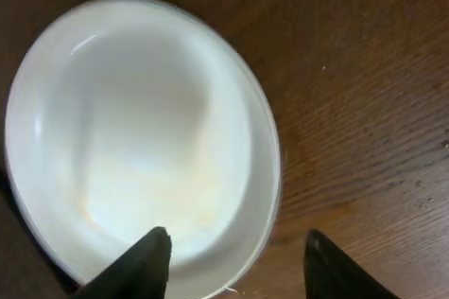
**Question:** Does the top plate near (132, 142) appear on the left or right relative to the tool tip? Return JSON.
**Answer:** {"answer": "left"}

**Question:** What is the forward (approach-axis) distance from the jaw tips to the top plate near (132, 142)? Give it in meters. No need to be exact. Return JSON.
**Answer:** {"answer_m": 0.12}

